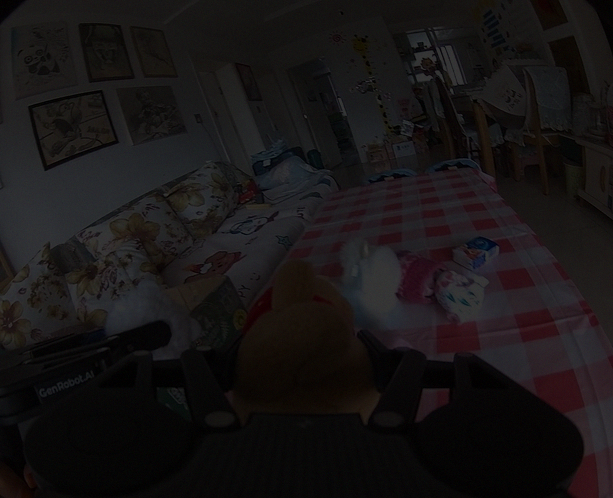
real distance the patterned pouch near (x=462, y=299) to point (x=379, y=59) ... 4.35 metres
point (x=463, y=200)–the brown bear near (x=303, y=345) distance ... 0.73 metres
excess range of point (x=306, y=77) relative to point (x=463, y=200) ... 3.46 metres
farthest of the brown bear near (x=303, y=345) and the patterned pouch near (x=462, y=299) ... The patterned pouch
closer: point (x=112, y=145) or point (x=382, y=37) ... Point (x=112, y=145)
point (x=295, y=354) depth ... 0.09 metres
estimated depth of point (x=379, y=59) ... 3.26 metres
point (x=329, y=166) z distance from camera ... 4.66 metres
